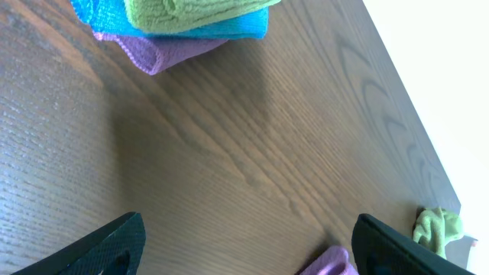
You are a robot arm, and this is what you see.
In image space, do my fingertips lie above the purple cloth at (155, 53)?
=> no
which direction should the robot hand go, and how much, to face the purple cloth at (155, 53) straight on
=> left by 66 millimeters, up by 48 millimeters
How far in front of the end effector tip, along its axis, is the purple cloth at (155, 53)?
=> about 118 millimeters
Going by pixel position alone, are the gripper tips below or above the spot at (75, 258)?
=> above
